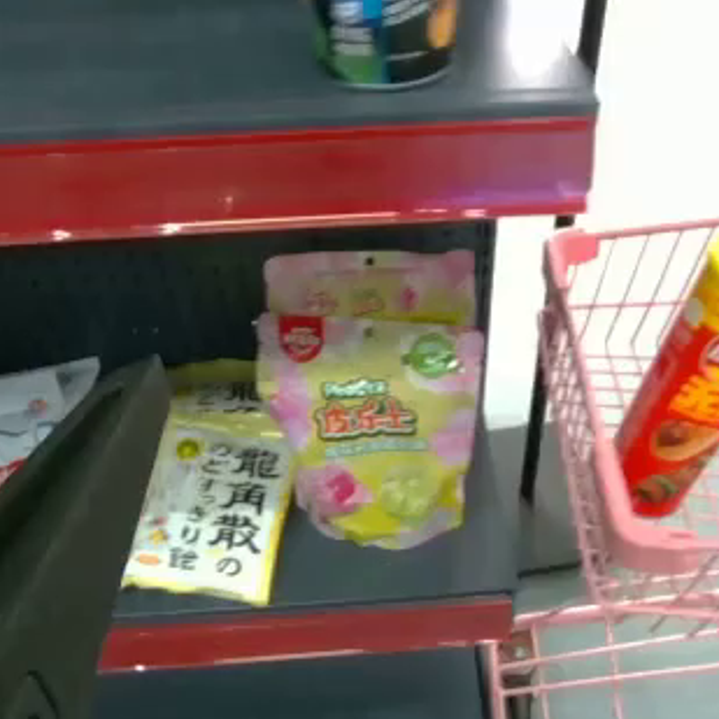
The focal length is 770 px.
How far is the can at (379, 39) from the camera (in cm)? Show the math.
Real size ≈ 6.2 cm
Edges: (315, 39), (454, 39)
Size in pixels = 454 − 315 = 139 px
Distance from the camera = focal length × real size / size in pixels = 770 × 6.2 / 139 = 34.3 cm
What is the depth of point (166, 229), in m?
0.334
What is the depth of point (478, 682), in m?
0.996
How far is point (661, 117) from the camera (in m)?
2.380
